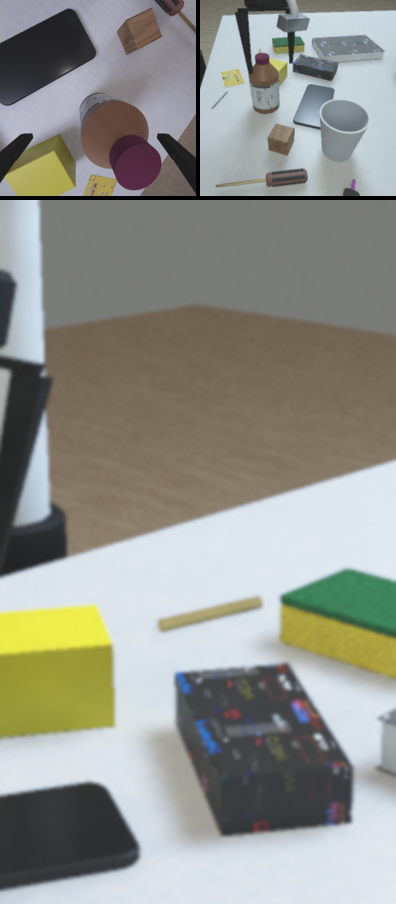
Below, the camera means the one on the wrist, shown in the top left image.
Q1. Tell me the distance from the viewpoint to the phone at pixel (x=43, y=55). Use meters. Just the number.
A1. 0.167

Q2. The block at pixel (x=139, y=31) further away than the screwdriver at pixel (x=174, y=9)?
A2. no

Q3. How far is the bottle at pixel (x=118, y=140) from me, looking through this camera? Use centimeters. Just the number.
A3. 7.9

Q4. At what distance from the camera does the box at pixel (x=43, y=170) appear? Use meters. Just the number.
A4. 0.147

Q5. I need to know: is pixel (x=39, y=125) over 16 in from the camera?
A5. no

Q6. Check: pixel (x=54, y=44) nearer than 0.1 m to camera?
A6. no

